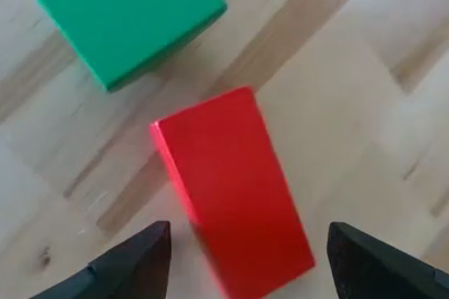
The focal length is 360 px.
(1) is the red block at pixel column 234, row 210 over 0.05 meters wide
Return a boolean.
Solution: false
(2) Give me the depth of the red block at pixel column 234, row 210. [m] A rough figure will do. Just the number.
Solution: 0.10
(3) What's the biggest dimension of the red block at pixel column 234, row 210? [m] A rough figure will do. Just the number.
Solution: 0.06
(4) I want to know how far the green block at pixel column 126, row 19 is from the camera. [m] A rough figure will do. Just the number.
Solution: 0.09
(5) Not the pixel distance, the real one: how far is the red block at pixel column 234, row 210 from the green block at pixel column 126, row 19? [m] A rough figure will do. Just the number.
Solution: 0.06
